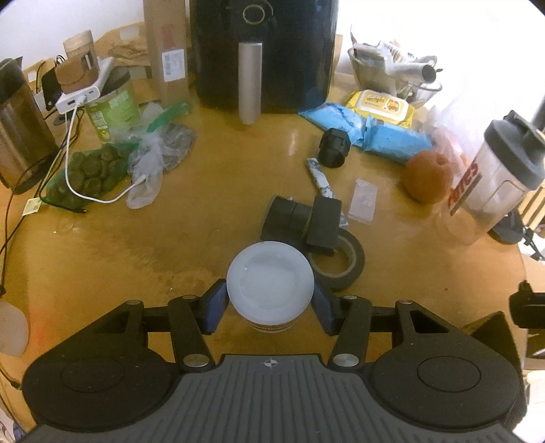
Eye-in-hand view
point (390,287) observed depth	10.2in
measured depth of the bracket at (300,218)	9.4in
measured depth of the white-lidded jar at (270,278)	6.0in
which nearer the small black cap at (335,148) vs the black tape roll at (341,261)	the black tape roll
